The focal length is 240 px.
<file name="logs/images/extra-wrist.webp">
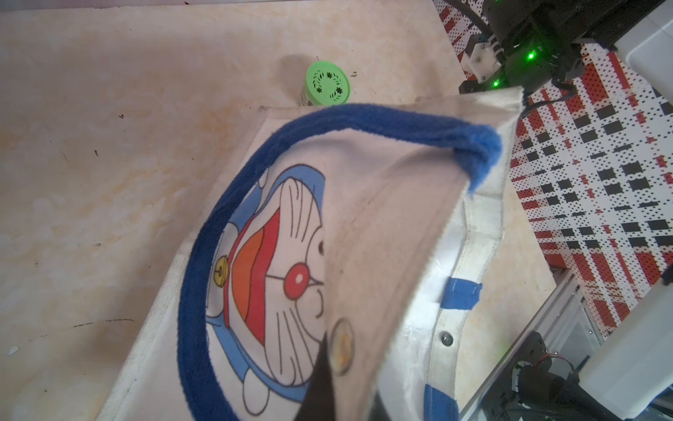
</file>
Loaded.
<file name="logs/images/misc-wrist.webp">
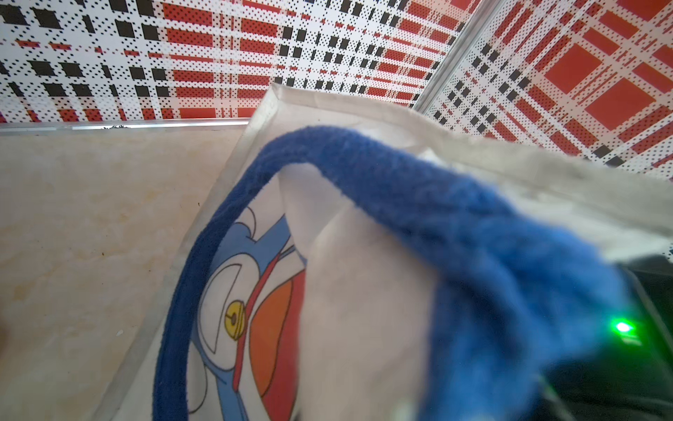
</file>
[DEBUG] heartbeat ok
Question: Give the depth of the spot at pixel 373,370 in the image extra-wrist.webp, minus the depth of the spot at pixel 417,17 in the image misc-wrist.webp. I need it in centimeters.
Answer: -51.8

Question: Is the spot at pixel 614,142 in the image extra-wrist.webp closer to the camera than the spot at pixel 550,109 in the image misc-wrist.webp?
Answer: yes

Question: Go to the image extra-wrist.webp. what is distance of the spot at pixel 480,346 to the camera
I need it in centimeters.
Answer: 43.3

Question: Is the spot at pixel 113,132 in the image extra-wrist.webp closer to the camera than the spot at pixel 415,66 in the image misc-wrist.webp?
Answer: yes

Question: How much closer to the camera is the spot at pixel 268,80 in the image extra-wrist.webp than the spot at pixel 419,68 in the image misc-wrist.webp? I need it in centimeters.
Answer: 36.4

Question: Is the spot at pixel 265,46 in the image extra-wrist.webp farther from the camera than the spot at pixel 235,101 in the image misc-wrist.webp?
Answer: no

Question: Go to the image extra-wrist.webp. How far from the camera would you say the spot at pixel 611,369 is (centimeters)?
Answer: 29.5

